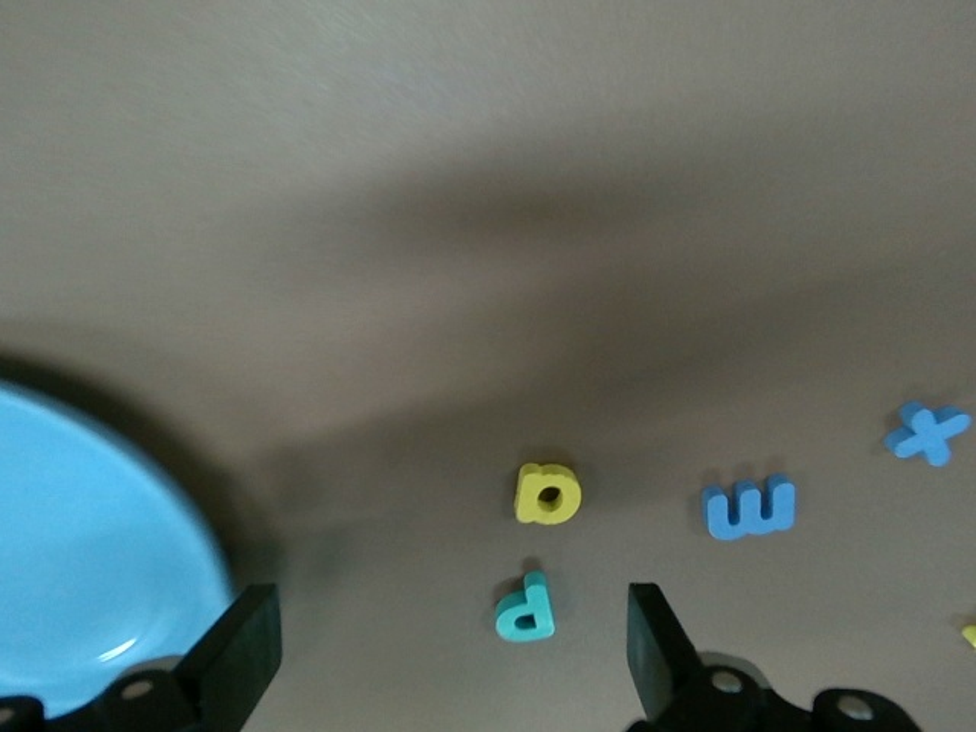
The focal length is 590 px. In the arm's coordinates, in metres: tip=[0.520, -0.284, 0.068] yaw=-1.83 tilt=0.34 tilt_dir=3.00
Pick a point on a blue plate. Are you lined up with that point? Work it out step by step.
Blue plate: pixel (113, 572)
Spot straight below the gripper: (457, 453)
Offset right in the picture ~ -0.139 m
Offset up in the picture ~ -0.042 m
Picture right, in the arm's axes = (cos(yaw), sin(yaw)) = (cos(-1.83), sin(-1.83)) = (-0.256, -0.967)
Picture up, in the arm's axes = (-sin(yaw), cos(yaw)) = (0.967, -0.256)
Move = offset right * picture right + offset up * picture up = -0.139 * (-0.256, -0.967) + (-0.042) * (0.967, -0.256) = (-0.005, 0.145) m
New position = tip + move = (0.520, -0.284) + (-0.005, 0.145) = (0.515, -0.139) m
Length of the move = sqrt((-0.005)**2 + 0.145**2) = 0.145 m
Lined up (within 0.02 m)? 0.145 >= 0.02, so no
